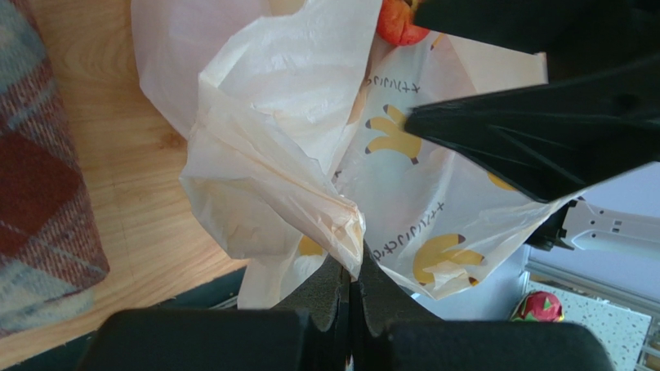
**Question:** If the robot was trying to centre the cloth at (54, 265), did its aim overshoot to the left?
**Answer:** No.

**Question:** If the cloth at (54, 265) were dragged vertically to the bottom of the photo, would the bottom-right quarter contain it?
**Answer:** No.

